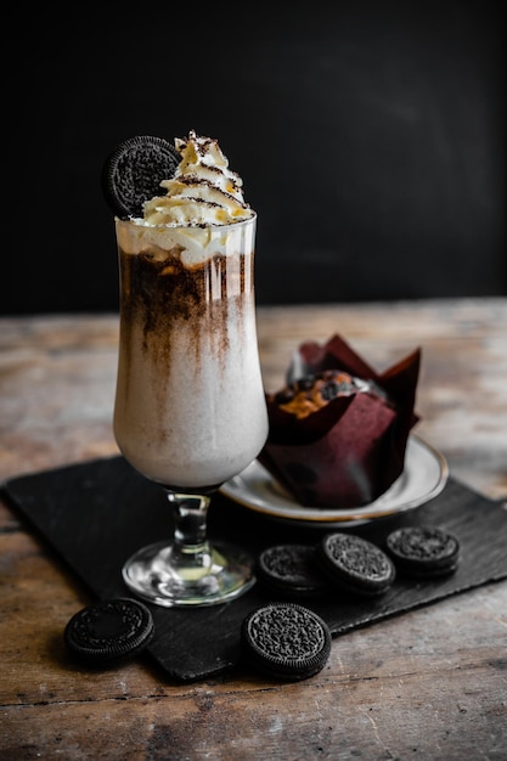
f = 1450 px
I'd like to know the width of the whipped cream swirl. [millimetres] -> 52
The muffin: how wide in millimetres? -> 89
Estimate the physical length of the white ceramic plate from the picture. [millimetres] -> 132
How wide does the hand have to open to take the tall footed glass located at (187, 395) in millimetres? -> 75
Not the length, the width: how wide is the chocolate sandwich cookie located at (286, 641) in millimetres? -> 45
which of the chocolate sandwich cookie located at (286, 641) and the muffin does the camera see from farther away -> muffin
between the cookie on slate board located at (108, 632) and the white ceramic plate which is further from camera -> white ceramic plate
